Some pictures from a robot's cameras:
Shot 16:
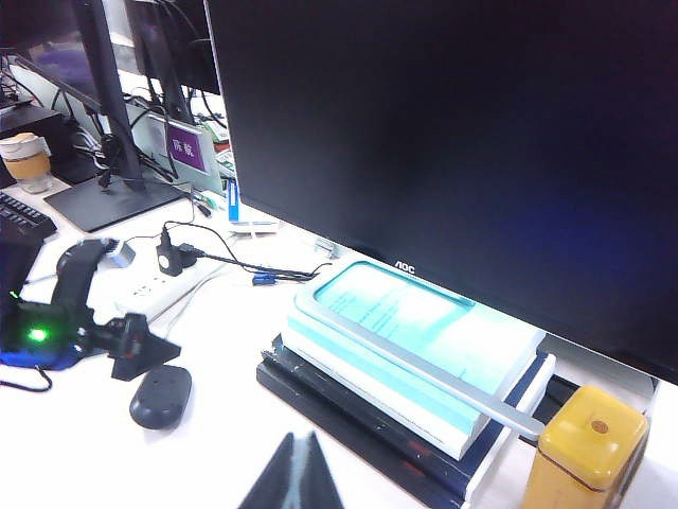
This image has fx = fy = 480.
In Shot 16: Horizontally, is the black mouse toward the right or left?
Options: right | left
left

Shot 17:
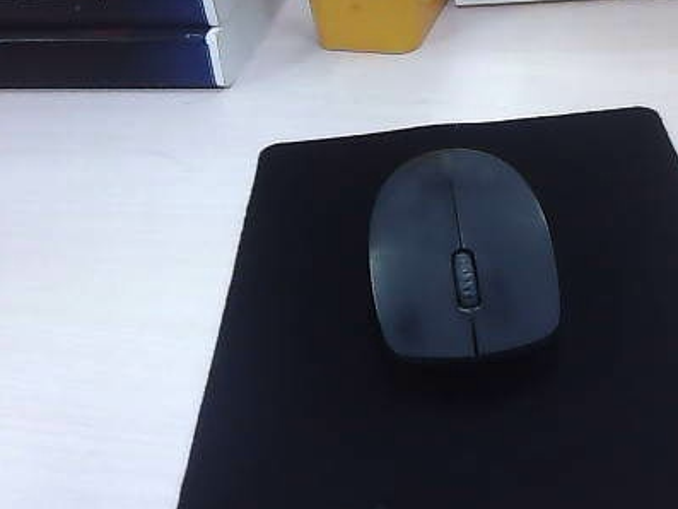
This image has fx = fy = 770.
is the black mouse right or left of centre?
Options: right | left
right

